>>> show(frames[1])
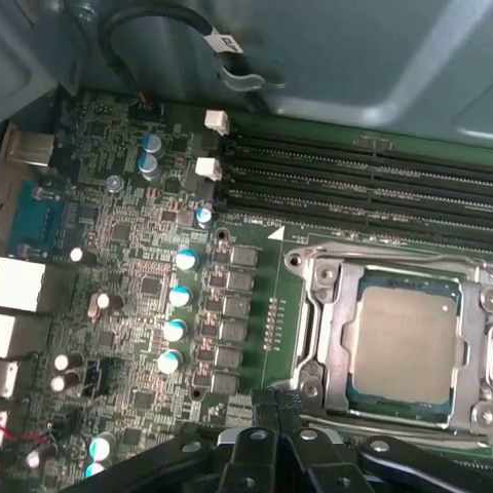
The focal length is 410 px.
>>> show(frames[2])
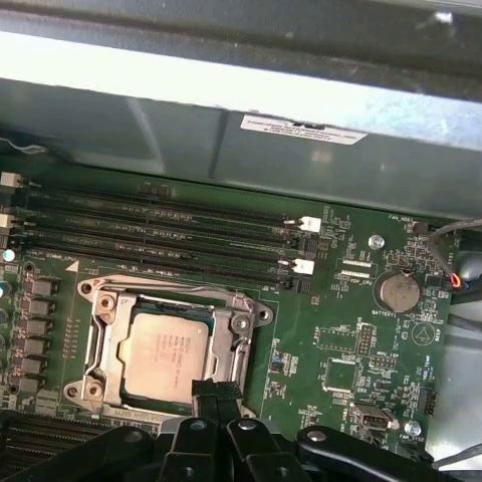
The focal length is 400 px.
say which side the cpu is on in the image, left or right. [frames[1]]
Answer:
right
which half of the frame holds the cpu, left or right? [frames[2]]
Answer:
left
